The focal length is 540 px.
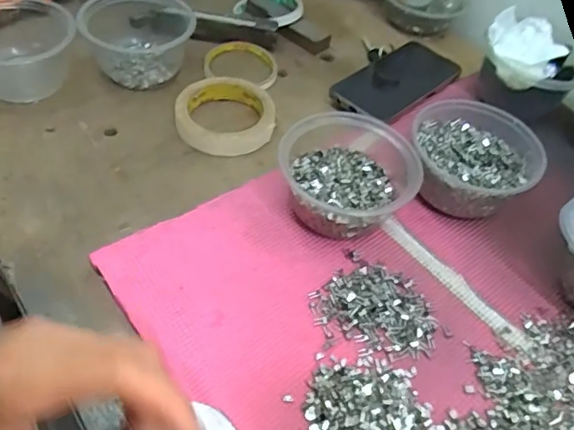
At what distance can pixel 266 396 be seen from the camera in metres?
0.369

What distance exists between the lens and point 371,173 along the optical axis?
0.484 metres

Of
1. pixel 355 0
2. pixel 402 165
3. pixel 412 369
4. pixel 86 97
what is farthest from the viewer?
pixel 355 0

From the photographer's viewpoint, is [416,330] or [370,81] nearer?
[416,330]

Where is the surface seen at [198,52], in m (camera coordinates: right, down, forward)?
(-0.099, -0.184, 0.610)

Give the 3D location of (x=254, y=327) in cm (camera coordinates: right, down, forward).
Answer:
(-2.4, 8.3, 40.2)

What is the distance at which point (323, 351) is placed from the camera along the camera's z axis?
39.7 cm

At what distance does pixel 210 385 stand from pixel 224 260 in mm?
103

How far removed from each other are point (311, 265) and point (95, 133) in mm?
251

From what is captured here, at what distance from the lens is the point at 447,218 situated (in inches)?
19.44

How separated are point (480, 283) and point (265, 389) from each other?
203 millimetres

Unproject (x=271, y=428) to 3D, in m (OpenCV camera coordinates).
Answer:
(-0.010, 0.141, 0.356)

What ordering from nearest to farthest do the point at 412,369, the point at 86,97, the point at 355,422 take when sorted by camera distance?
1. the point at 355,422
2. the point at 412,369
3. the point at 86,97

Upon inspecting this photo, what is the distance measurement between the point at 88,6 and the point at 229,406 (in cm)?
43.3

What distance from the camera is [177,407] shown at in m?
0.216

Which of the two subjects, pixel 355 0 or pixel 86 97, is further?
pixel 355 0

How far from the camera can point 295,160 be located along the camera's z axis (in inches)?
18.50

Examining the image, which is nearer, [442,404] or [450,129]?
[442,404]

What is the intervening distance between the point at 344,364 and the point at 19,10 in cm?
52.2

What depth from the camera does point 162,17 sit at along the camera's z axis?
0.620 m

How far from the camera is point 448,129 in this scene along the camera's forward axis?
0.513 meters

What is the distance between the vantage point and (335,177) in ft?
1.532

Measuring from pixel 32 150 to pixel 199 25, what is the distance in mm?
247
